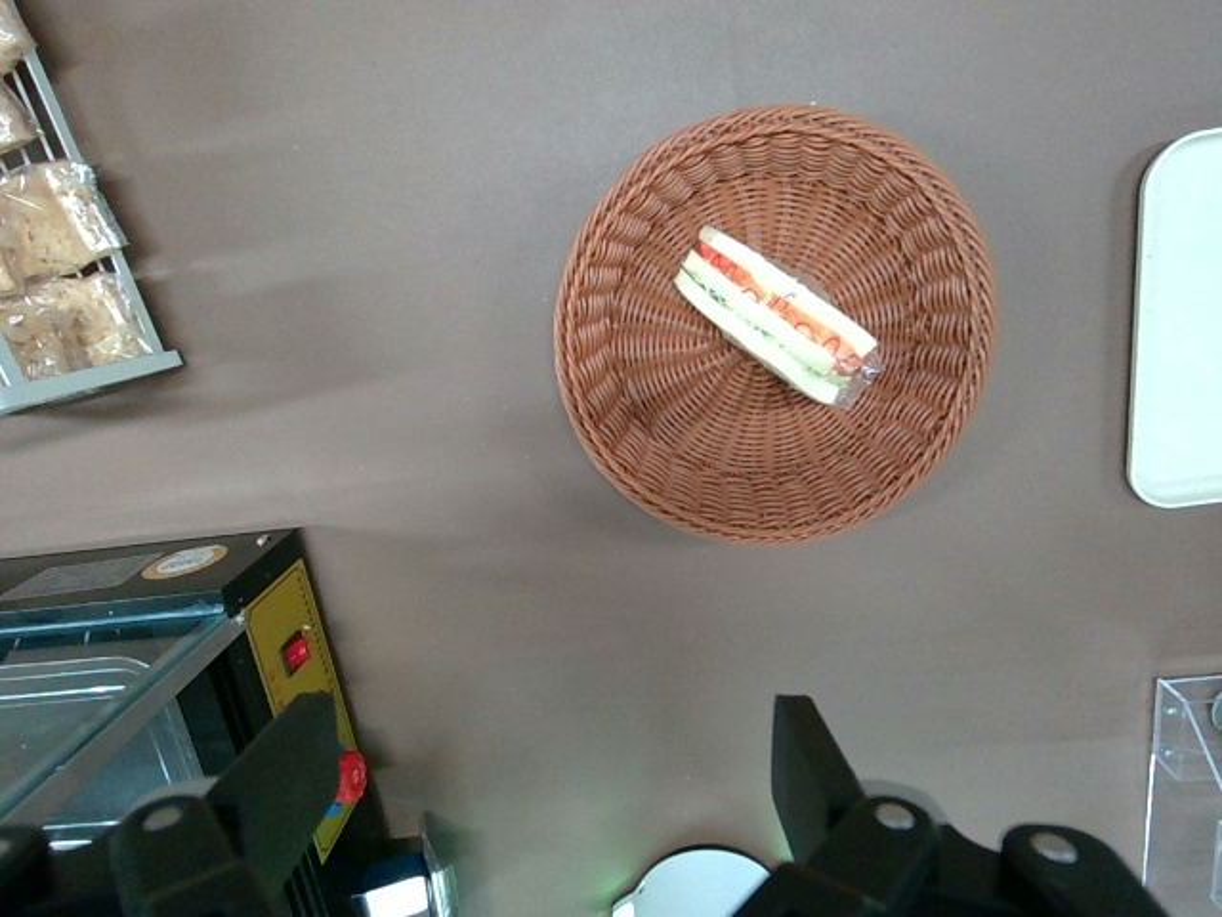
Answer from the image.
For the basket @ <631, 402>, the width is 0.29 m.
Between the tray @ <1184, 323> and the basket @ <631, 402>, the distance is 0.40 m.
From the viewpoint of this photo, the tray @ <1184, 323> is 0.53 m away.
